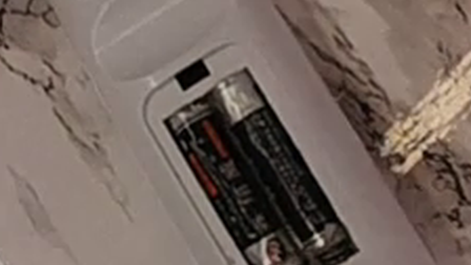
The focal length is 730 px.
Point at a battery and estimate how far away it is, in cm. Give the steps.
Position in the image: (200, 131)
Edge pixels: (216, 211), (262, 185)
Span in pixels = √((262 − 216)² + (211 − 185)²) = 53 px
Physical span ≈ 1.1 cm
Depth = focal length × physical span ÷ span in pixels = 730 × 1.1 ÷ 53 = 15.2 cm
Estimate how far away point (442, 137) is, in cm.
16.6
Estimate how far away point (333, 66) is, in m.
0.170
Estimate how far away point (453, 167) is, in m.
0.165
